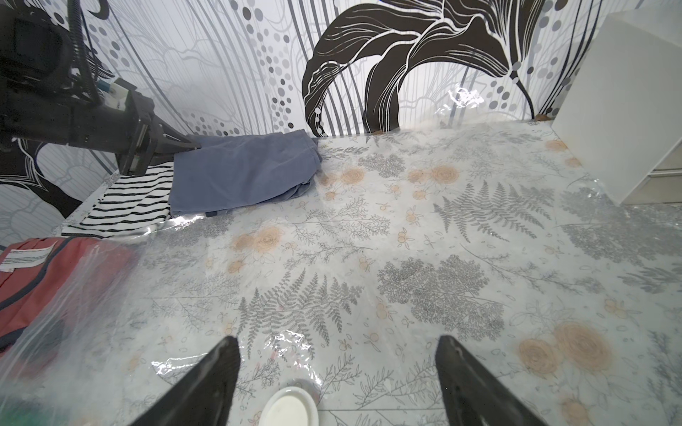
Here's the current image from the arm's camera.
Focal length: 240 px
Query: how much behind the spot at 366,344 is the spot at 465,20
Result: 4.7 inches
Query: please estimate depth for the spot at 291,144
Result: 17.9 inches
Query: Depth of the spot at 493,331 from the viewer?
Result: 9.3 inches
